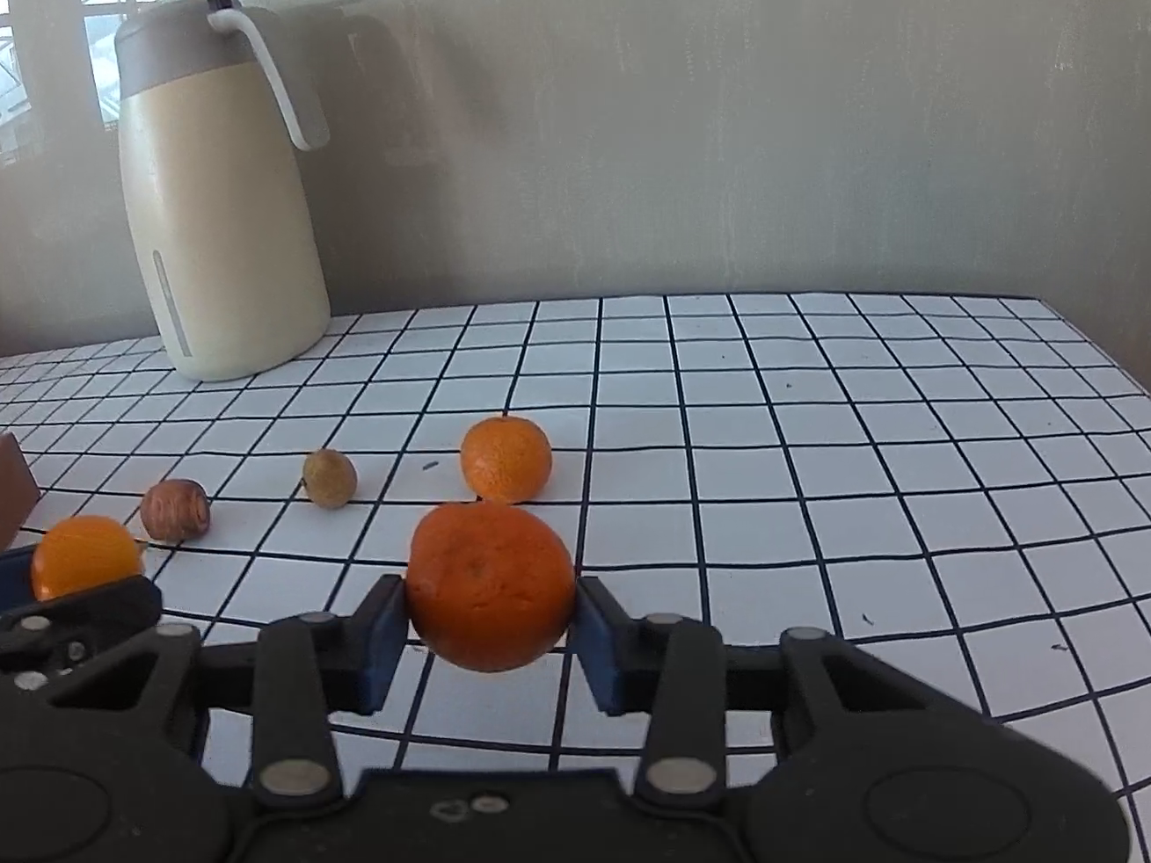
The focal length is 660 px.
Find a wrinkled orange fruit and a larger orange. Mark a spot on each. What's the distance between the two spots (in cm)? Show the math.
Wrinkled orange fruit: at (78, 554), depth: about 15.8 cm
Larger orange: at (489, 582), depth: about 12.8 cm
Gap across the image: about 11.6 cm
Depth gap = 15.8 - 12.8 = 3.0 cm
Distance = sqrt(gap across the image^2 + depth gap^2) = sqrt(11.6^2 + 3.0^2) = 12.0 cm
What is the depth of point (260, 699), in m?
0.07
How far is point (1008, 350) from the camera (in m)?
0.33
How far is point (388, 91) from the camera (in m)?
0.45
